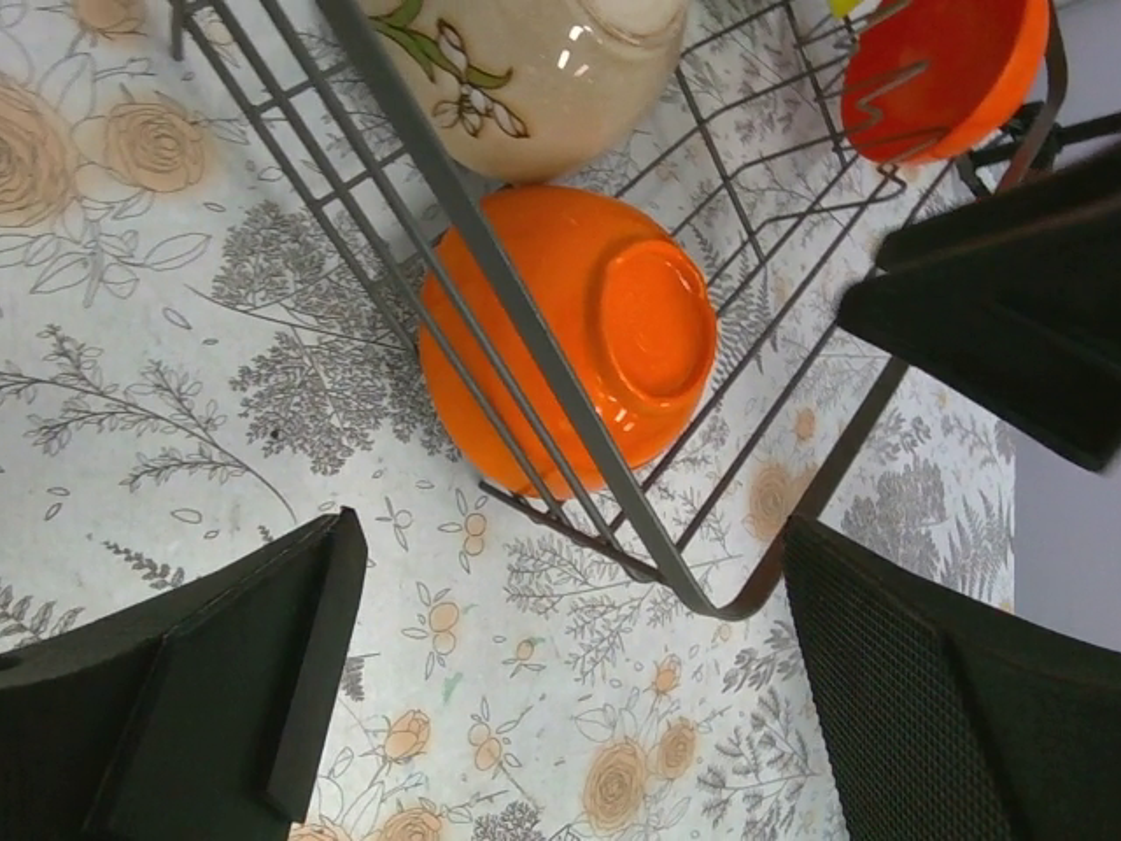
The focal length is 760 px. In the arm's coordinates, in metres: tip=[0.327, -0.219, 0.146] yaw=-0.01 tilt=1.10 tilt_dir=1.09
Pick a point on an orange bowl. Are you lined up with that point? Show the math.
Orange bowl: pixel (969, 44)
Going straight down, the gripper lands at: (300, 498)
Error right in the image: about 0.281 m
Error up in the image: about 0.217 m
Image right, in the arm's axes = (cos(yaw), sin(yaw)) = (cos(-0.01), sin(-0.01)) = (1.000, -0.010)
Image up, in the arm's axes = (-sin(yaw), cos(yaw)) = (0.010, 1.000)
Move = error right * image right + error up * image up = 0.281 * (1.000, -0.010) + 0.217 * (0.010, 1.000) = (0.283, 0.214) m
New position = tip + move = (0.327, -0.219) + (0.283, 0.214) = (0.610, -0.005) m
Distance to move = sqrt(0.283^2 + 0.214^2) = 0.355 m
Lined up (within 0.02 m)? 0.355 >= 0.02, so no
